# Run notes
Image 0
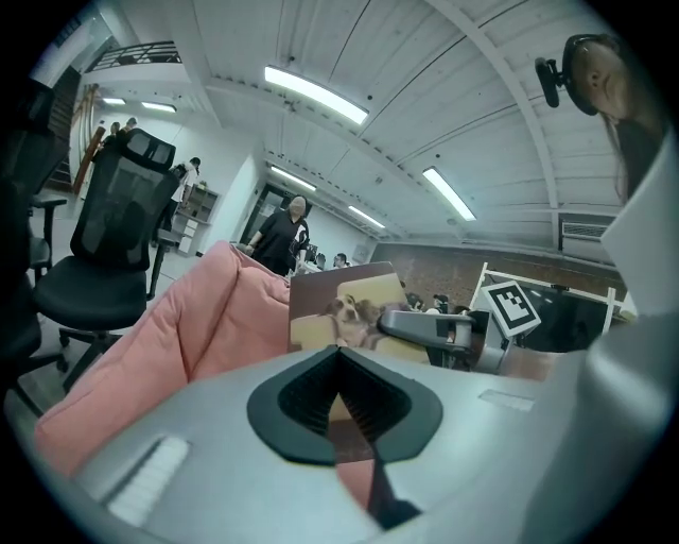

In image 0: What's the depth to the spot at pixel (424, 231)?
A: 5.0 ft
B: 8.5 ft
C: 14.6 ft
C: 14.6 ft
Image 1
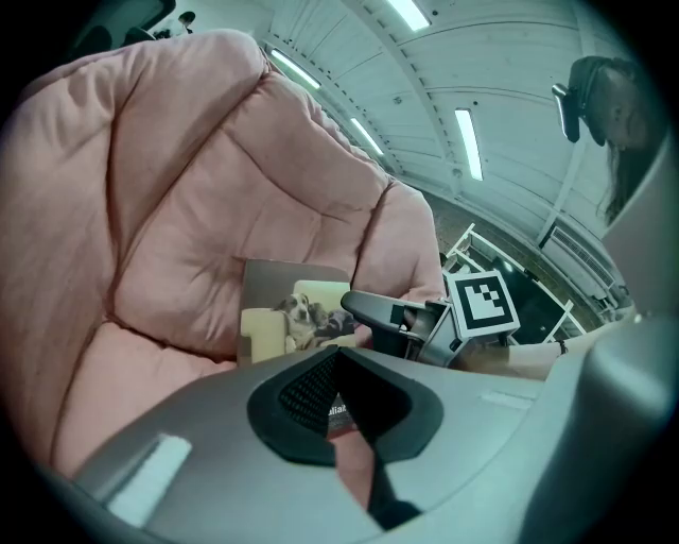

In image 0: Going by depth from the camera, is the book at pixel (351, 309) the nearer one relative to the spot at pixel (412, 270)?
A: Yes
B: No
A: Yes
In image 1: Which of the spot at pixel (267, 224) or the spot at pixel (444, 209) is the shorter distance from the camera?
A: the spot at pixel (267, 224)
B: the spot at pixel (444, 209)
A: the spot at pixel (267, 224)
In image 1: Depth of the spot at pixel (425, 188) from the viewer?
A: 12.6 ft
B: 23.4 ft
A: 12.6 ft
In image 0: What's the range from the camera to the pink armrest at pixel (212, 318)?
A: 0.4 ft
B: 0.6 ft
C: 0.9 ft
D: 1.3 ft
D: 1.3 ft
